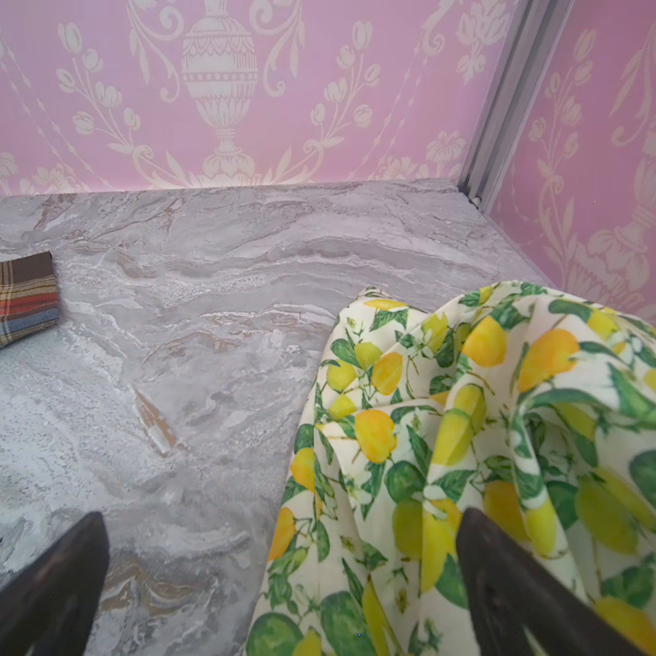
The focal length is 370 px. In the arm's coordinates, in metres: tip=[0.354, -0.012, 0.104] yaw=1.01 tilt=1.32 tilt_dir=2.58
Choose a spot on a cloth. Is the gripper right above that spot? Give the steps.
Cloth: at (519, 404)
Going straight down, the gripper lands at: (276, 612)
Offset right in the picture: about 0.079 m
Offset up in the picture: about 0.034 m
Picture right, in the arm's axes = (cos(yaw), sin(yaw)) = (cos(1.01), sin(1.01)) = (0.532, 0.847)
Picture up, in the arm's axes = (-sin(yaw), cos(yaw)) = (-0.847, 0.532)
Move = offset right * picture right + offset up * picture up = 0.079 * (0.532, 0.847) + 0.034 * (-0.847, 0.532) = (0.013, 0.085) m
Target = tip + move = (0.354, -0.012) + (0.013, 0.085) = (0.367, 0.073) m
Length of the move = sqrt(0.013^2 + 0.085^2) = 0.086 m
Lined up (within 0.02 m)? 0.086 >= 0.02, so no
